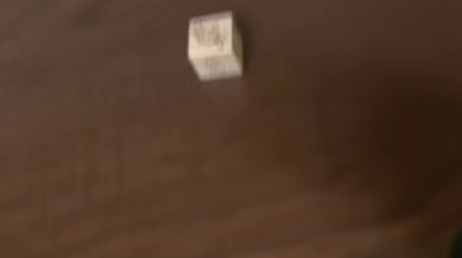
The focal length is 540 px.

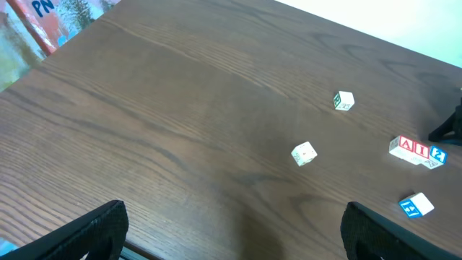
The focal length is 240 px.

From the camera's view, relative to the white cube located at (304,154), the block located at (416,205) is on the right.
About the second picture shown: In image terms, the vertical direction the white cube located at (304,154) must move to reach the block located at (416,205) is down.
